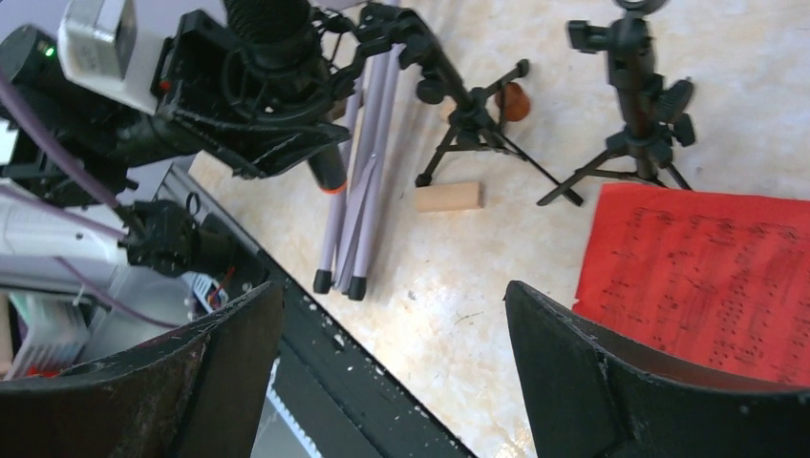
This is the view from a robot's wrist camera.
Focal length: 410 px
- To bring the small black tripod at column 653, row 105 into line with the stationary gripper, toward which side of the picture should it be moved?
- left
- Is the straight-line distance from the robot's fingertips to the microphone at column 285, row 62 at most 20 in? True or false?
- true
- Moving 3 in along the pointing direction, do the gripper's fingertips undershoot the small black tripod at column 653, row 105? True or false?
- true
